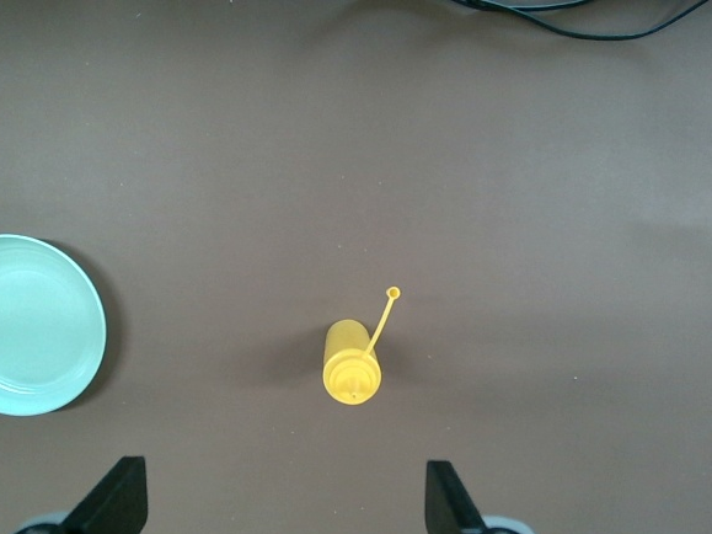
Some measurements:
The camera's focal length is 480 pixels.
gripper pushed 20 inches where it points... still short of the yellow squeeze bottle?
no
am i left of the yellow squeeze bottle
yes
